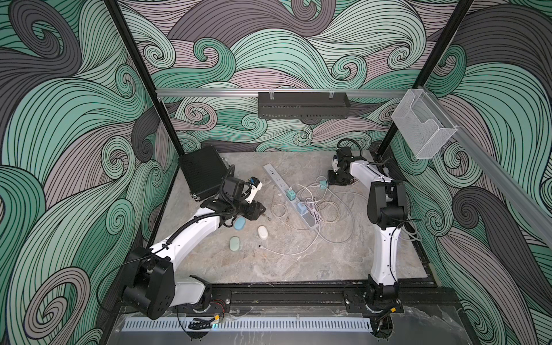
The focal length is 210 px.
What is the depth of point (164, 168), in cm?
109.9
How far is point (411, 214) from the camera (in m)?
1.01
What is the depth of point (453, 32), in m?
0.77
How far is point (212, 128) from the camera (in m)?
1.15
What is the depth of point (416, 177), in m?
0.98
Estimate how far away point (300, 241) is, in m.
0.90
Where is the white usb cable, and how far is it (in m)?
(298, 228), 0.933 m
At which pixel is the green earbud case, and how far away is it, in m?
(235, 242), 0.875 m
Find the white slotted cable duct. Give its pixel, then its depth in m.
(172, 326), 0.707 m
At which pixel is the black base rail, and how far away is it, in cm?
(350, 296), 75.2 cm
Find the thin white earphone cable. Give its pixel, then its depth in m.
(271, 205), 1.007 m
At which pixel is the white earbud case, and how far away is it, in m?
(263, 232), 0.902 m
